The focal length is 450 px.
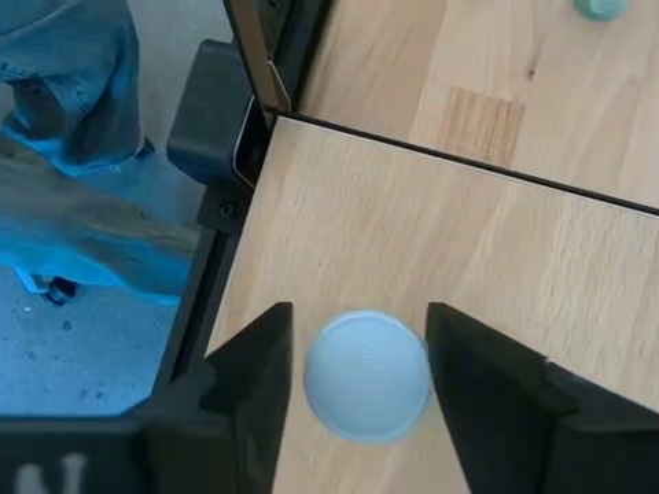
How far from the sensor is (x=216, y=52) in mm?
150

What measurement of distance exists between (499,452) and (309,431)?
9.0cm

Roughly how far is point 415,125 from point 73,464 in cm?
19.5

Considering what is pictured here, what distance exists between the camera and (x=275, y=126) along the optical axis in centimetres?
16.0

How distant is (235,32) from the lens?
0.11m

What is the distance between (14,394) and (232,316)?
3.753 feet

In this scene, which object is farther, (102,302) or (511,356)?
(102,302)

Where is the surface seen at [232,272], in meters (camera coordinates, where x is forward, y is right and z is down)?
(0.155, -0.034, 0.009)

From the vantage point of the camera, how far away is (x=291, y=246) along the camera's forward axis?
15.6cm

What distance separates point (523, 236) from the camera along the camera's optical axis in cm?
15.5

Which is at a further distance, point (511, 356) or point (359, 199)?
point (359, 199)

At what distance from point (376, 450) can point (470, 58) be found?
174 millimetres

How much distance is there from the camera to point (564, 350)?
15.1cm

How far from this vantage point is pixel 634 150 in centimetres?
20.1

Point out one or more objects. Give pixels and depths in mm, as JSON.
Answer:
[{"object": "shelf panel", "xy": [566, 316], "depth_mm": 152}, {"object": "white-capped medicine bottle", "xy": [363, 373], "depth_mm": 89}, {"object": "cap", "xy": [419, 371], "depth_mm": 89}]

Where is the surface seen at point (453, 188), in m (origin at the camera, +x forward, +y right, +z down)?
(0.157, 0.043, -0.020)

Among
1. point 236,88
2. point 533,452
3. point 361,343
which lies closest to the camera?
point 533,452

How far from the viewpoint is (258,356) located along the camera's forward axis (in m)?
0.08
